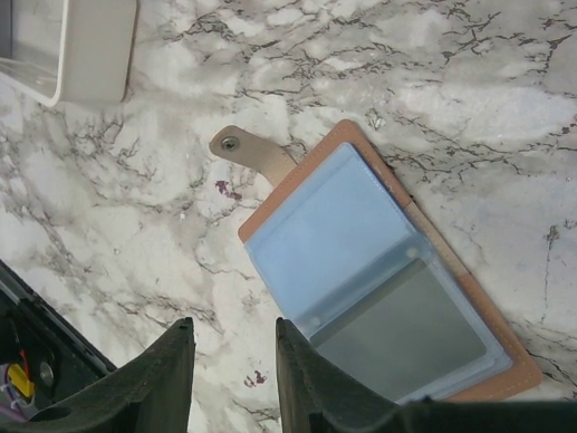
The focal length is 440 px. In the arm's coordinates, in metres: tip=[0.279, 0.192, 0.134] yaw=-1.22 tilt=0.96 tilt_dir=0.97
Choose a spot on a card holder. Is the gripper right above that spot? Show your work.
Card holder: pixel (373, 296)
Spot straight below the gripper: (371, 284)
Error right in the picture ≈ 0.001 m
Error up in the picture ≈ -0.007 m
Picture right, in the arm's axes = (cos(yaw), sin(yaw)) = (cos(-1.22), sin(-1.22)) = (0.344, -0.939)
Picture up, in the arm's axes = (-sin(yaw), cos(yaw)) = (0.939, 0.344)
Move = error right × picture right + error up × picture up = 0.001 × (0.344, -0.939) + (-0.007) × (0.939, 0.344) = (-0.006, -0.003) m
New position = tip + move = (0.279, 0.192) + (-0.006, -0.003) = (0.273, 0.189) m
Length of the move = √((-0.006)² + (-0.003)²) = 0.007 m
Lined up (within 0.02 m)? 0.007 < 0.02, so yes
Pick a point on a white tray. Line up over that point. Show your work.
White tray: pixel (70, 44)
Spot straight below the gripper: (371, 284)
Error right in the picture ≈ -0.198 m
Error up in the picture ≈ 0.155 m
Picture right, in the arm's axes = (cos(yaw), sin(yaw)) = (cos(-1.22), sin(-1.22)) = (0.344, -0.939)
Picture up, in the arm's axes = (-sin(yaw), cos(yaw)) = (0.939, 0.344)
Move = error right × picture right + error up × picture up = -0.198 × (0.344, -0.939) + 0.155 × (0.939, 0.344) = (0.077, 0.239) m
New position = tip + move = (0.279, 0.192) + (0.077, 0.239) = (0.356, 0.431) m
Length of the move = √(0.077² + 0.239²) = 0.251 m
Lined up before moving (within 0.02 m)? 0.251 ≥ 0.02, so no
